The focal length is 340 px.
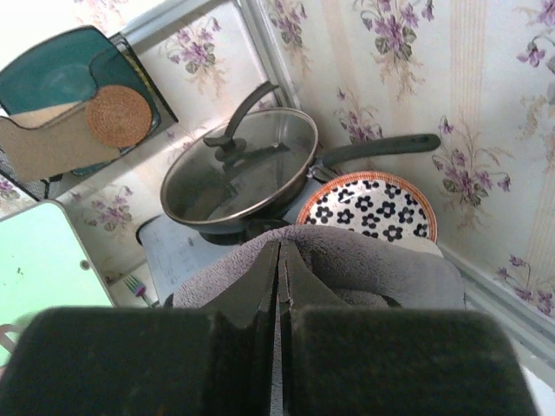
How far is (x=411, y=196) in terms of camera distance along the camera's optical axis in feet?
1.67

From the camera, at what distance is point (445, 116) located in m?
0.42

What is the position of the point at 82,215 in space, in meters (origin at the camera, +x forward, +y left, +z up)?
(0.687, 0.400, -0.011)

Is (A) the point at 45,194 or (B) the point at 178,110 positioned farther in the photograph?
(B) the point at 178,110

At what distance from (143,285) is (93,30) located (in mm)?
455

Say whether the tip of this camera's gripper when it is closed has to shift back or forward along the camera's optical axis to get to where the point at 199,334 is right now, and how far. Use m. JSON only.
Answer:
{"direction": "back", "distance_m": 0.117}

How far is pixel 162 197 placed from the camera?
2.022 ft

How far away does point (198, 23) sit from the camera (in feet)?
2.01

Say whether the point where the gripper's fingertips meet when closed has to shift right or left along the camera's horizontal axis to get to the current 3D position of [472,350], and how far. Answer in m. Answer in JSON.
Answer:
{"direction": "right", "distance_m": 0.024}

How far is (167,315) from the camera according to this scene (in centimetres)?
3.4

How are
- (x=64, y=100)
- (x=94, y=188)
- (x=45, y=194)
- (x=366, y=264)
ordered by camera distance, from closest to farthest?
(x=366, y=264), (x=64, y=100), (x=45, y=194), (x=94, y=188)

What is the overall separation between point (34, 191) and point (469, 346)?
645mm

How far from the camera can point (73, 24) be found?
543mm

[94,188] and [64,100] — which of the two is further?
[94,188]

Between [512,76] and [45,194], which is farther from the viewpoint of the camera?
[45,194]

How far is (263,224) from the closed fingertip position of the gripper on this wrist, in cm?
35.0

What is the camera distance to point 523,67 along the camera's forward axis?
307 mm

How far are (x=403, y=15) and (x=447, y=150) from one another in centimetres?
17.5

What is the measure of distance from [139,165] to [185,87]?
0.592 feet

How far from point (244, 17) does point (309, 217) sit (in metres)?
0.40

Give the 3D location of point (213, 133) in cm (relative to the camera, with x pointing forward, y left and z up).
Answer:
(71.1, 13.8, 16.1)

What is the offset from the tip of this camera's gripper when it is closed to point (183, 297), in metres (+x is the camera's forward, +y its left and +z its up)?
(0.015, 0.041, -0.024)

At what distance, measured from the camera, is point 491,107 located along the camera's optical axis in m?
0.36

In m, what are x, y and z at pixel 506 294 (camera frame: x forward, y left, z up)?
(0.470, -0.315, -0.117)

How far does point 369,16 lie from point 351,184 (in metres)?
0.24

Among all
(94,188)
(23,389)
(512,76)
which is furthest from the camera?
(94,188)

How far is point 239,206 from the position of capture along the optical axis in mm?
602
